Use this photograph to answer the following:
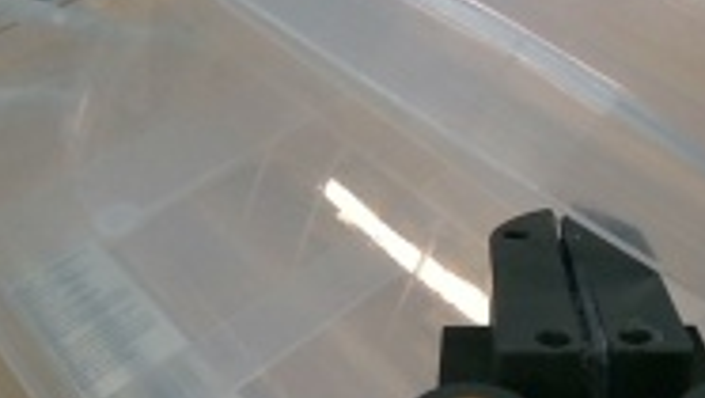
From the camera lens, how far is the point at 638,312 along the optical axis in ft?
0.27

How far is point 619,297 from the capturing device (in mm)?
87

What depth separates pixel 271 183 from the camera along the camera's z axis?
358mm

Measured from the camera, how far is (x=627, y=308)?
0.275ft

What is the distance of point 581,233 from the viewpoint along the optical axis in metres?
0.12

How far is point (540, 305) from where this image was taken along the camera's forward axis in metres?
0.09

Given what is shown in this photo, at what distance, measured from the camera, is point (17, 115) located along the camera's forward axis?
1.275 ft
